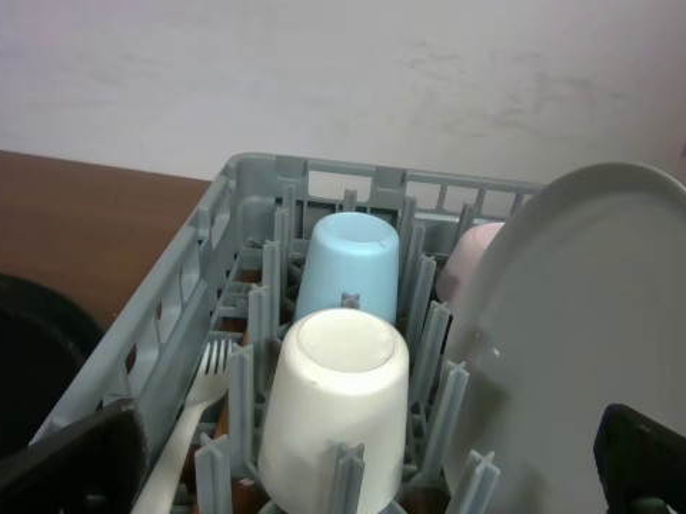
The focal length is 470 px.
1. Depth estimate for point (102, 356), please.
I'd estimate 20.1 centimeters.
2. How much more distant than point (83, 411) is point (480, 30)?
The gap is 33.2 centimeters.
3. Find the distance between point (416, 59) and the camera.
I'd say 53.5 centimeters.
